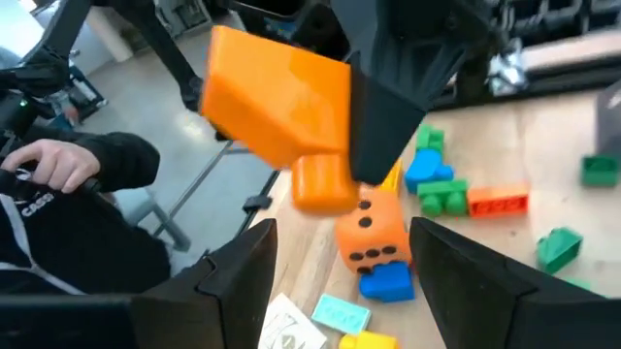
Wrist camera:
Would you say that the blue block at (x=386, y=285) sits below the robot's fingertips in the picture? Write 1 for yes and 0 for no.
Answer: 1.
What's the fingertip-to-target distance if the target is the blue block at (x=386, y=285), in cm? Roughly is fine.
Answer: Roughly 27cm.
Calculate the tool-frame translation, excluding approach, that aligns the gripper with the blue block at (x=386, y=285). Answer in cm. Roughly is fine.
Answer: Move the gripper 7cm right and 18cm down.
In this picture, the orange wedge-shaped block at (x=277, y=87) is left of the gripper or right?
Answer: Left for the orange wedge-shaped block at (x=277, y=87).
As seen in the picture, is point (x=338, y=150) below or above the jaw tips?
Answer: In the picture, point (x=338, y=150) is above the jaw tips.
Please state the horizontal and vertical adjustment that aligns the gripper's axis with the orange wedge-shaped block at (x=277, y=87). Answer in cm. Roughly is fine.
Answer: Shift 2cm left and 5cm up.
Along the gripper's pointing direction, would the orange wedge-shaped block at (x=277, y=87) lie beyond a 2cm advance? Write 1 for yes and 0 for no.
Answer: 0
